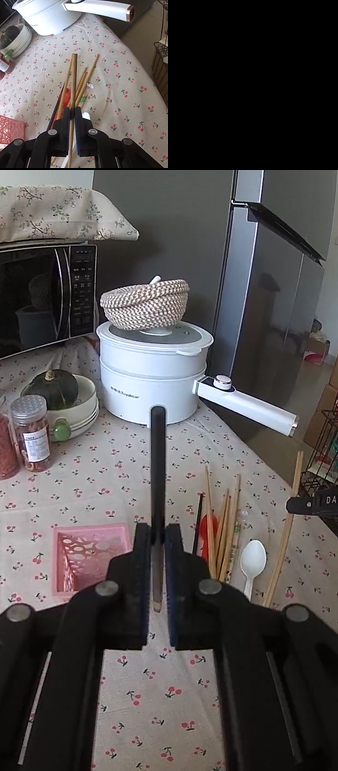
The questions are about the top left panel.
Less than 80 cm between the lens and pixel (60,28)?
Yes.
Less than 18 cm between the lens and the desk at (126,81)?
No.
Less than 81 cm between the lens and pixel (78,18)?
Yes.
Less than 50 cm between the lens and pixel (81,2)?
Yes.
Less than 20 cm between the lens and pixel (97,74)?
No.
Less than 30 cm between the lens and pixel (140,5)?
No.
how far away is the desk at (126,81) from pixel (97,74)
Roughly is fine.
7 cm.
